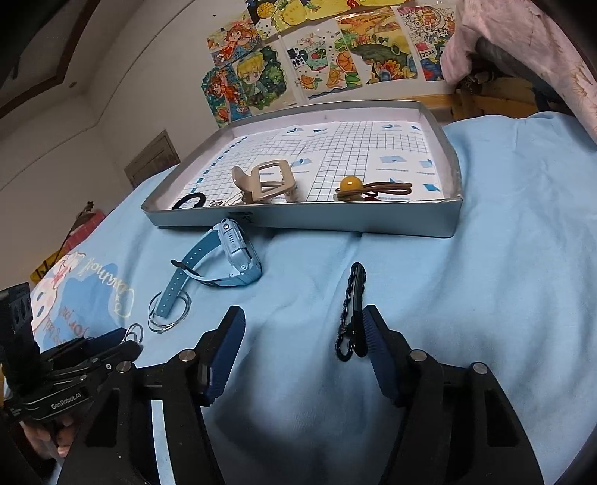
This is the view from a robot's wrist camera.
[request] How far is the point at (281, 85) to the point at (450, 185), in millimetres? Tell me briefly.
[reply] roughly 1061 mm
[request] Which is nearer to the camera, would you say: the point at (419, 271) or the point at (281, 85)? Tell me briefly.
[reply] the point at (419, 271)
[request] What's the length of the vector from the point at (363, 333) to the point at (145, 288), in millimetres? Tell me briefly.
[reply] The distance is about 224 mm.
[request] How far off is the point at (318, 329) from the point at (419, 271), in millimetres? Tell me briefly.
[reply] About 66 mm.
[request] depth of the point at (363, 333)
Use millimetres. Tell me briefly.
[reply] Its depth is about 100 mm.
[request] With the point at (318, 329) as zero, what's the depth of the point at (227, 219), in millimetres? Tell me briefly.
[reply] Approximately 64 mm.
